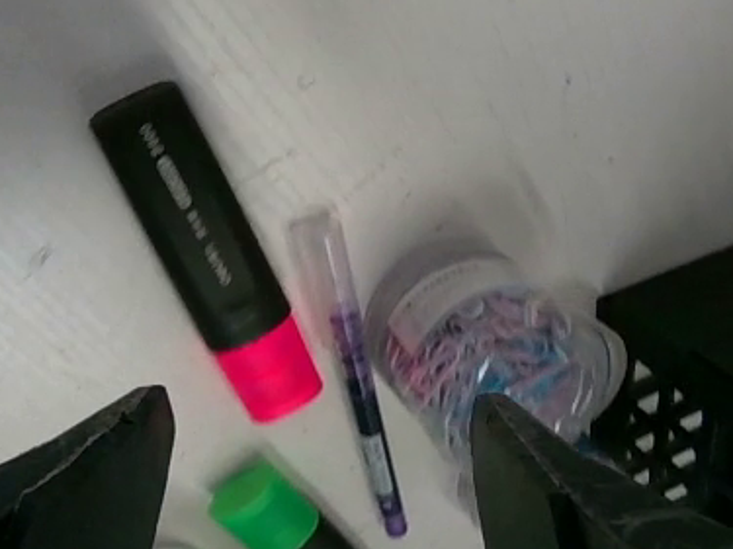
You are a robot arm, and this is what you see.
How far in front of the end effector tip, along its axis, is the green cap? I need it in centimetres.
2.8 centimetres

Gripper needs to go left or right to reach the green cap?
Left

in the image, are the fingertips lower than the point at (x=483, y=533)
No

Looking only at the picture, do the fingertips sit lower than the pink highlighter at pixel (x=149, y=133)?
Yes

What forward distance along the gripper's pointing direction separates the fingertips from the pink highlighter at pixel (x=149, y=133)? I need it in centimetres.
6.6 centimetres

